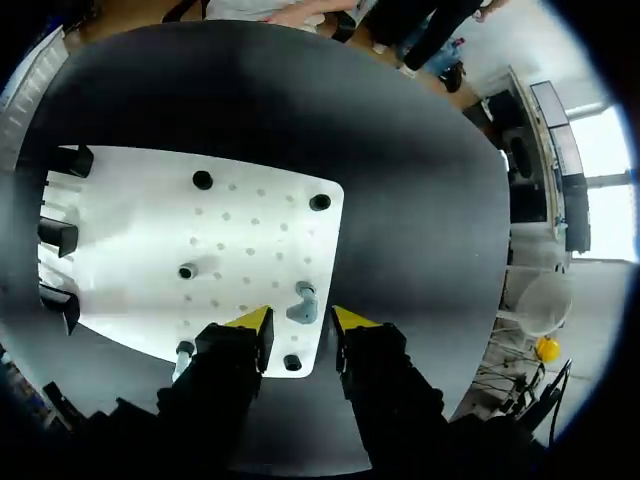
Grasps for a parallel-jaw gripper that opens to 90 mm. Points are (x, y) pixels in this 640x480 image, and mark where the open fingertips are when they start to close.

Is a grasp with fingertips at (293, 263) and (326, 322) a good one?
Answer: Yes

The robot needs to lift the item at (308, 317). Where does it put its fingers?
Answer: [[269, 306], [323, 295]]

